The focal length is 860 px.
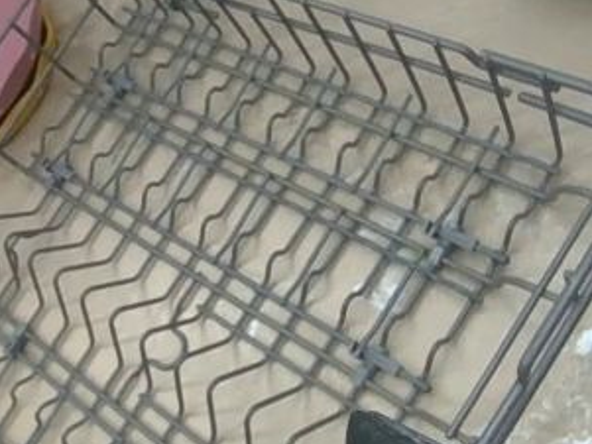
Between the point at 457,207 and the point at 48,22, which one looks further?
the point at 48,22

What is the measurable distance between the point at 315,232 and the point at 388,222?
4.7 centimetres

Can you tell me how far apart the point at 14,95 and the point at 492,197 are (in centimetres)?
37.6

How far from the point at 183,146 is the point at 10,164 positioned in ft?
0.528

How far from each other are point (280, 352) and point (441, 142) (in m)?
0.163

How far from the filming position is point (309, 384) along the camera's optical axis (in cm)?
52.4

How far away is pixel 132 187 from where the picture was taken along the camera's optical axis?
62.7cm

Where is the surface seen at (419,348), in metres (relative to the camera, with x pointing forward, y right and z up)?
(0.509, 0.067, -0.072)

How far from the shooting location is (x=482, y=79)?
1.843ft

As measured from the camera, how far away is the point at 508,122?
0.519 m

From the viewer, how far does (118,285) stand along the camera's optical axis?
23.52 inches

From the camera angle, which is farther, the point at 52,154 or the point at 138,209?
the point at 52,154

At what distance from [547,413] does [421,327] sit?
3.11 inches

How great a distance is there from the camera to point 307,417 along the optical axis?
51.6cm

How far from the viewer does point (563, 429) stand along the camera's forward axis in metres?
0.471

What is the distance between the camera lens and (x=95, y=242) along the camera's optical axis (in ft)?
2.035

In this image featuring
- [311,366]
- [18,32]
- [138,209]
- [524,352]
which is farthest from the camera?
[18,32]

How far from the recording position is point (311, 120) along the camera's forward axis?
23.32 inches

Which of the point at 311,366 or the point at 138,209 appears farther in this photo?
the point at 138,209

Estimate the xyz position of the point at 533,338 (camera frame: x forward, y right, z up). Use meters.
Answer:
(0.479, 0.121, -0.061)

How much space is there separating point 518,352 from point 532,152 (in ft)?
0.393

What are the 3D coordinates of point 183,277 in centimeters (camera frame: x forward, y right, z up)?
(58.1, -7.7, -3.8)

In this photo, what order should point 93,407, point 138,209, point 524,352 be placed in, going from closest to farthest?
1. point 524,352
2. point 93,407
3. point 138,209
